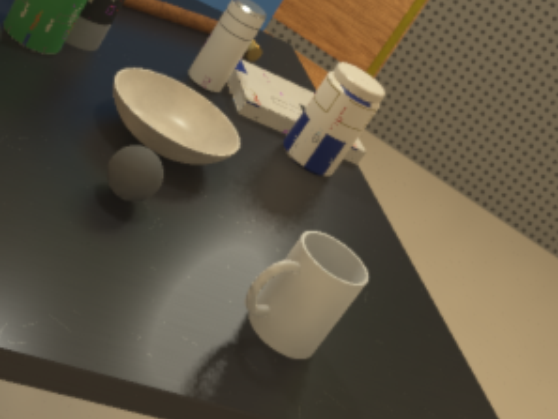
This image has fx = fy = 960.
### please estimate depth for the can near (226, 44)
1.29m.

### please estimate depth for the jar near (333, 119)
1.26m.

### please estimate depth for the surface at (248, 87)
1.36m.

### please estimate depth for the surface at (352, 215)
1.27m.

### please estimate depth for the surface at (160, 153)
1.07m.

